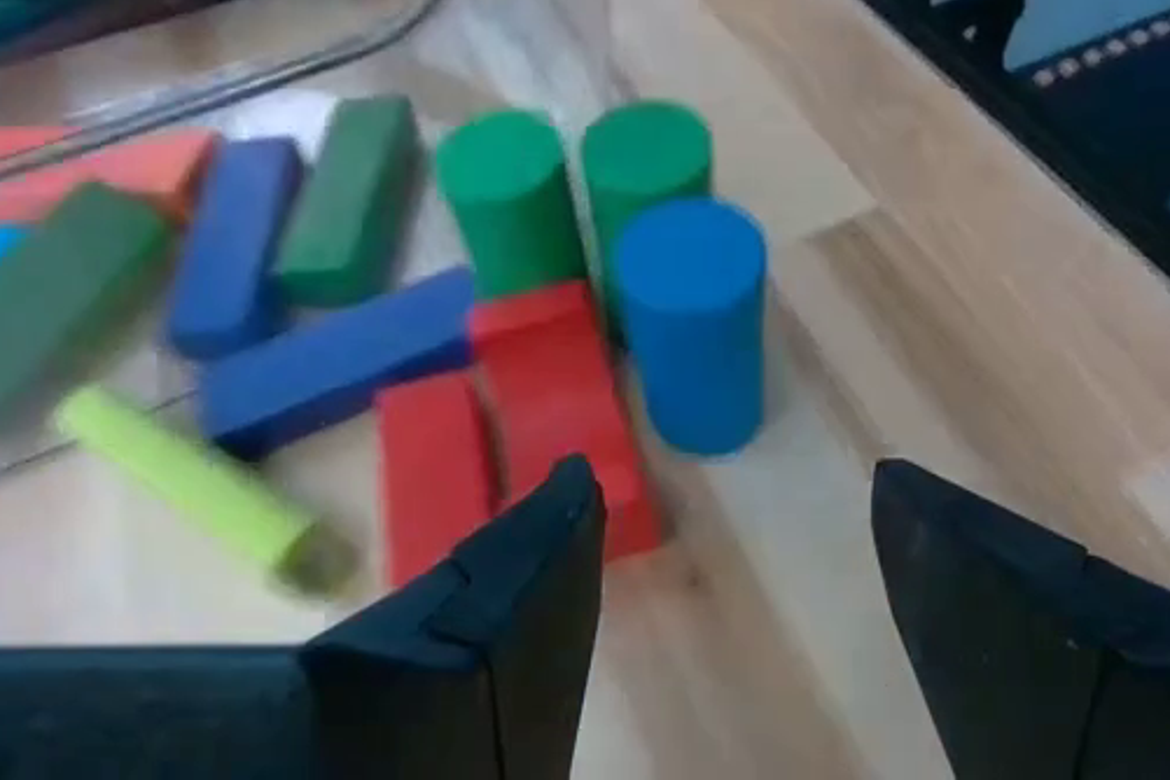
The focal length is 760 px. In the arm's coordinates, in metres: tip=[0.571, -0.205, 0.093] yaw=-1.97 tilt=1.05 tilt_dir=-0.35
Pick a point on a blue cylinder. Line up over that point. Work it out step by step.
Blue cylinder: at (690, 311)
Spot straight below the gripper: (748, 658)
Error right in the picture ≈ -0.006 m
Error up in the picture ≈ 0.043 m
Picture right, in the arm's axes = (cos(yaw), sin(yaw)) = (cos(-1.97), sin(-1.97)) = (-0.389, -0.921)
Picture up, in the arm's axes = (-sin(yaw), cos(yaw)) = (0.921, -0.389)
Move = error right * picture right + error up * picture up = -0.006 * (-0.389, -0.921) + 0.043 * (0.921, -0.389) = (0.042, -0.011) m
Goal = tip + move = (0.571, -0.205) + (0.042, -0.011) = (0.613, -0.216) m
Length of the move = sqrt(0.042^2 + (-0.011)^2) = 0.043 m
Lined up before moving (within 0.02 m)? 0.043 >= 0.02, so no
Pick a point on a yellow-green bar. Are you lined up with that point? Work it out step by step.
Yellow-green bar: at (195, 489)
Spot straight below the gripper: (748, 658)
Error right in the picture ≈ -0.118 m
Error up in the picture ≈ 0.030 m
Picture right, in the arm's axes = (cos(yaw), sin(yaw)) = (cos(-1.97), sin(-1.97)) = (-0.389, -0.921)
Picture up, in the arm's axes = (-sin(yaw), cos(yaw)) = (0.921, -0.389)
Move = error right * picture right + error up * picture up = -0.118 * (-0.389, -0.921) + 0.030 * (0.921, -0.389) = (0.074, 0.097) m
Goal = tip + move = (0.571, -0.205) + (0.074, 0.097) = (0.645, -0.108) m
Length of the move = sqrt(0.074^2 + 0.097^2) = 0.122 m
Lined up (within 0.02 m)? 0.122 >= 0.02, so no
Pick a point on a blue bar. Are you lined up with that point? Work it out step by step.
Blue bar: at (346, 360)
Spot straight below the gripper: (748, 658)
Error right in the picture ≈ -0.097 m
Error up in the picture ≈ 0.070 m
Picture right, in the arm's axes = (cos(yaw), sin(yaw)) = (cos(-1.97), sin(-1.97)) = (-0.389, -0.921)
Picture up, in the arm's axes = (-sin(yaw), cos(yaw)) = (0.921, -0.389)
Move = error right * picture right + error up * picture up = -0.097 * (-0.389, -0.921) + 0.070 * (0.921, -0.389) = (0.102, 0.062) m
Goal = tip + move = (0.571, -0.205) + (0.102, 0.062) = (0.673, -0.143) m
Length of the move = sqrt(0.102^2 + 0.062^2) = 0.119 m
Lined up (within 0.02 m)? 0.119 >= 0.02, so no
